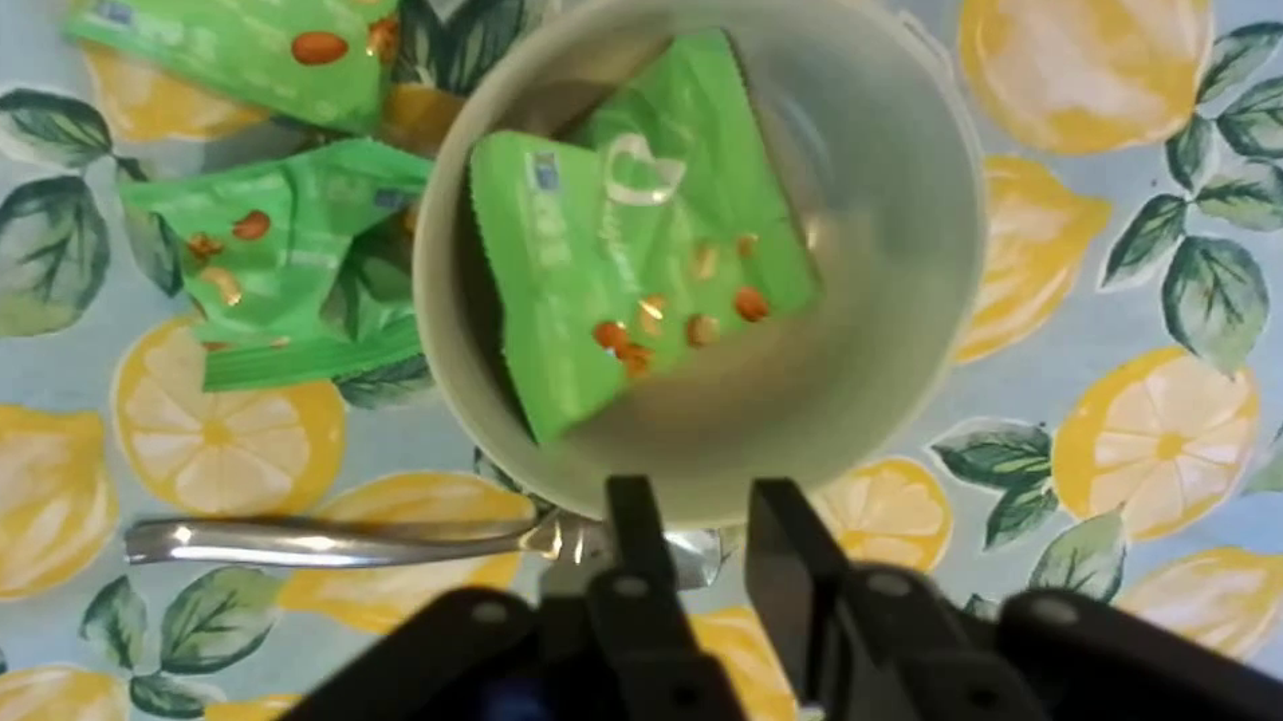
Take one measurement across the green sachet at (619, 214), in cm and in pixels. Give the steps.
Physical span ≈ 6.7 cm
Edge pixels: (576, 131), (691, 354)
Span in the image = √((691 - 576)² + (354 - 131)²) = 251 px
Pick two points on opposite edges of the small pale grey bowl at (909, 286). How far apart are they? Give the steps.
Physical span ≈ 14.1 cm
Edge pixels: (445, 143), (950, 352)
Span in the image = √((950 - 445)² + (352 - 143)²) = 547 px
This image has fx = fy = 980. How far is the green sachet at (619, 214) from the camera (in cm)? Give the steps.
Distance = focal length × physical span / span in the image = 980 × 6.7 / 251 = 26.2 cm
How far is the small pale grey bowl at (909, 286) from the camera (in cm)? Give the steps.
Distance = focal length × physical span / span in the image = 980 × 14.1 / 547 = 25.3 cm
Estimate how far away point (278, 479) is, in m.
0.338
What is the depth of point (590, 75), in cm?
25.9
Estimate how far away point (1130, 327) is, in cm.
33.3
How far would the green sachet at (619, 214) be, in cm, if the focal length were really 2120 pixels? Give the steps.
Distance = focal length × physical span / span in the image = 2120 × 6.7 / 251 = 56.6 cm
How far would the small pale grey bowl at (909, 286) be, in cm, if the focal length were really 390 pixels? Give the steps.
Distance = focal length × physical span / span in the image = 390 × 14.1 / 547 = 10.1 cm
